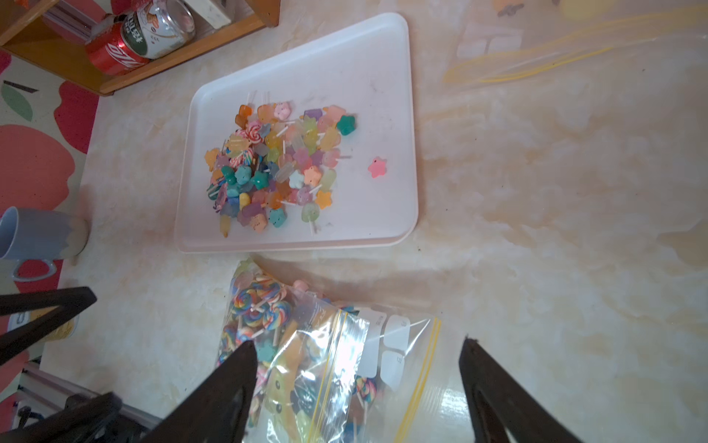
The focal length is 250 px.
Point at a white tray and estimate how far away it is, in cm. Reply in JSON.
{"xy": [350, 69], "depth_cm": 33.2}
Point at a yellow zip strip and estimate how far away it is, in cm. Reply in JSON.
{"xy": [419, 390], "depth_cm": 23.8}
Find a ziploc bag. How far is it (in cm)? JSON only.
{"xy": [308, 337], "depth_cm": 23.5}
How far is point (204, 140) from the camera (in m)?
0.43
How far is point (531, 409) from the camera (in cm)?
6.4
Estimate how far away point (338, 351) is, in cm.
21.9
